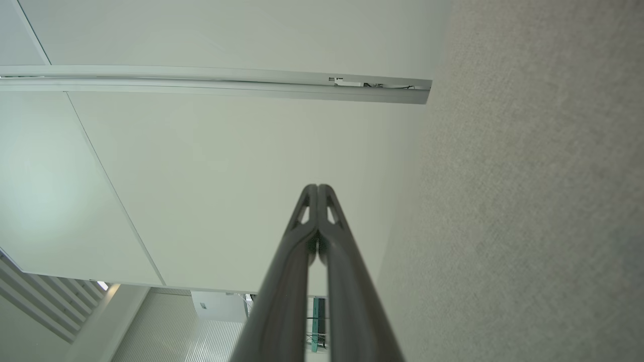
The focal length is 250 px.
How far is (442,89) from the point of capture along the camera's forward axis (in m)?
0.299

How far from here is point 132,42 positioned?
599mm

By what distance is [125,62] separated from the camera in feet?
2.053

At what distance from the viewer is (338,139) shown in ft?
2.359

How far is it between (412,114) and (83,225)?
52.11 inches

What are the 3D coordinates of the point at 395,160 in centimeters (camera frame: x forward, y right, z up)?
(74.7, 23.1, 5.7)

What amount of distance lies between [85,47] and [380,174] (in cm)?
88.6

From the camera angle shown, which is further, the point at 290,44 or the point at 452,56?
the point at 290,44

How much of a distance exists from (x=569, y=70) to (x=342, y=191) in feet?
2.290

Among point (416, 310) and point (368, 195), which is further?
point (368, 195)

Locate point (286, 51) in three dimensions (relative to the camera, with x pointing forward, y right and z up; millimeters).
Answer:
(593, -82, 311)

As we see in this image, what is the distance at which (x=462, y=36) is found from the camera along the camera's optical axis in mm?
254

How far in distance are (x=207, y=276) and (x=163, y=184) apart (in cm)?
55.1

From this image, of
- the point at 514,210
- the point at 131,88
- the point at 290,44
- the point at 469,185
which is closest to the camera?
the point at 514,210

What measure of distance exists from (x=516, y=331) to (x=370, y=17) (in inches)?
23.64

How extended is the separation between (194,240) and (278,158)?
0.570 m

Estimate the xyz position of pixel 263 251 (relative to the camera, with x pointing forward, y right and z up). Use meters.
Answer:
(1.036, -0.241, -0.308)

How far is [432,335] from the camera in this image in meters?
0.282

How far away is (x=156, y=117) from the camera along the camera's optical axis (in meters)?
0.709

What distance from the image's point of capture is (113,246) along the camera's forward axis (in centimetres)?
104.8

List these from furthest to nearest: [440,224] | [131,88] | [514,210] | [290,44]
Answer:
1. [131,88]
2. [290,44]
3. [440,224]
4. [514,210]

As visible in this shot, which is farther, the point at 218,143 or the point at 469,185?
the point at 218,143

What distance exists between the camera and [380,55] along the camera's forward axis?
0.584m
